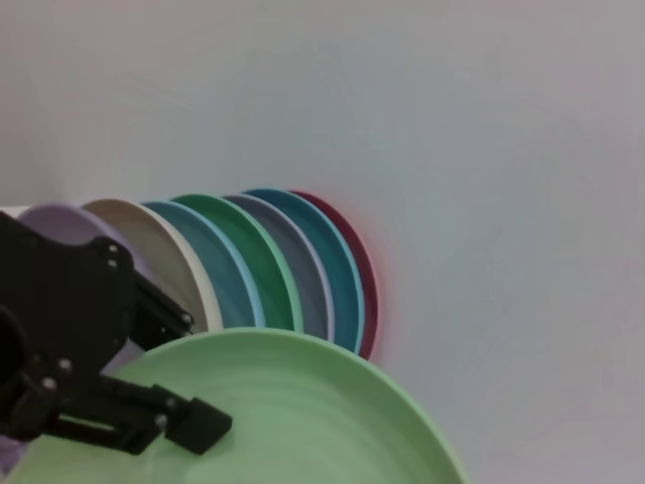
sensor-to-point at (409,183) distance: 491 millimetres
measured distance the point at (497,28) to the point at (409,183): 130 millimetres
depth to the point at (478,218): 462 millimetres
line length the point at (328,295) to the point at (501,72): 209 millimetres
